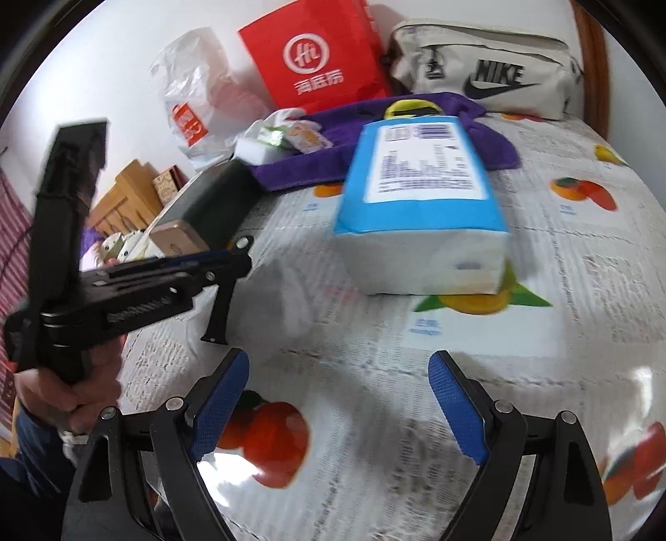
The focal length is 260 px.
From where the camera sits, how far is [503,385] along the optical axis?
0.103 metres

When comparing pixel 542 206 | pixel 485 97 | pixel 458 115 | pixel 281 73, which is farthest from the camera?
pixel 281 73

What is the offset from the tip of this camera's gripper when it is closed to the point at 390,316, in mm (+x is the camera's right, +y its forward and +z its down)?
(30, 20, -16)

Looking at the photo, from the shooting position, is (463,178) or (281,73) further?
(281,73)

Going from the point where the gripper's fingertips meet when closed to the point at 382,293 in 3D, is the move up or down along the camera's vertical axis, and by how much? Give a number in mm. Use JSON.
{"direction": "up", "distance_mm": 30}

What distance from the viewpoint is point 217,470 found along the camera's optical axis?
4.53 inches

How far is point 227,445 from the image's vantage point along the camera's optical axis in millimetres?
126

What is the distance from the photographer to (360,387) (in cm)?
12.9

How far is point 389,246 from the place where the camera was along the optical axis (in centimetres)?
12.2

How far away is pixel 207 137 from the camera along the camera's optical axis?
0.428 metres

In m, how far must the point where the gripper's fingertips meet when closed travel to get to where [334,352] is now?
0.018

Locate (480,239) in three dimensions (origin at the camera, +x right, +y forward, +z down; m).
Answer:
(0.065, 0.104, -0.020)

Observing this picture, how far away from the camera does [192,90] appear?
1.109 ft

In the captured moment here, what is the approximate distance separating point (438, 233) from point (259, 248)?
0.177 meters

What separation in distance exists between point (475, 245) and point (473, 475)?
0.363 feet

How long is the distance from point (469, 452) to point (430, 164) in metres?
0.146

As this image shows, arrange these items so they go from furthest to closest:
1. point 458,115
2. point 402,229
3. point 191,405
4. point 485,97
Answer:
1. point 485,97
2. point 458,115
3. point 402,229
4. point 191,405

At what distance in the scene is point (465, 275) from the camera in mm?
126

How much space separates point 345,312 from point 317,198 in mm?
146

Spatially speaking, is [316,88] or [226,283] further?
[316,88]

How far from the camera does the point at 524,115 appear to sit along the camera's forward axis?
0.281 metres

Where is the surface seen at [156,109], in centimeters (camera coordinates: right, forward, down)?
(-61.2, 54.3, -58.3)

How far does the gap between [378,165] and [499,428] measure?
0.152 metres

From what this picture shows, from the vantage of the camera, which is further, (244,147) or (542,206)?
(244,147)

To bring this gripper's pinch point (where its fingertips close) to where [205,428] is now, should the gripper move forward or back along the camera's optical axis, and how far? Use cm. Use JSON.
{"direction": "back", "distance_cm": 6.3}

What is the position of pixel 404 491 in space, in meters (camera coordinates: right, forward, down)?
(0.031, 0.089, 0.099)

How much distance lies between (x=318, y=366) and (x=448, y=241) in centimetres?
9.8
